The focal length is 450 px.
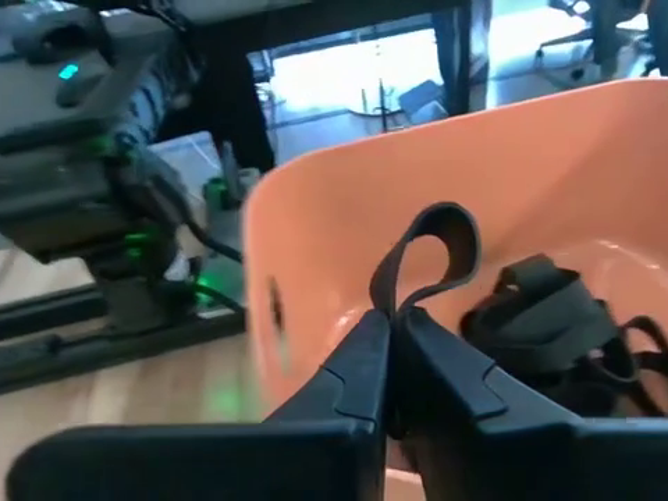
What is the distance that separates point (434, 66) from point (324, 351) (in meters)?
2.69

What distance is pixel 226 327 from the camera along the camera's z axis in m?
0.31

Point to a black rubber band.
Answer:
(439, 251)

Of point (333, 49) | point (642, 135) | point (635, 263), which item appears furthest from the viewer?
point (333, 49)

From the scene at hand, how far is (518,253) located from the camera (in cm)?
31.9

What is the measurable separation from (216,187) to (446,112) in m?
2.10

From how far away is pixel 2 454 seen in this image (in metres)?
0.28

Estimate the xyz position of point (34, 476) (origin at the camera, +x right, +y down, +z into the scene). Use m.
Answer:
(-0.024, 0.018, 0.036)

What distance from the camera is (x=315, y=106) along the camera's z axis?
2.61 m

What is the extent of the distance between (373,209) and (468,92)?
2.32 meters

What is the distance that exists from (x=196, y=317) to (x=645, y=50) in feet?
9.63

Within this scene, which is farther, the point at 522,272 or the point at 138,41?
the point at 138,41

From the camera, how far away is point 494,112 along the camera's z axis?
256mm

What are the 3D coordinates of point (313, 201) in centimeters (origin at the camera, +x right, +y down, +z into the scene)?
(-1.1, -2.8, 25.6)

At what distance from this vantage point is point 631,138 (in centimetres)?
27.3

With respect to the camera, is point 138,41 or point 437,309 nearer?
point 437,309

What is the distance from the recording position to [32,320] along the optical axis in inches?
13.46

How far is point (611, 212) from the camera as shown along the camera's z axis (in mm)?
303
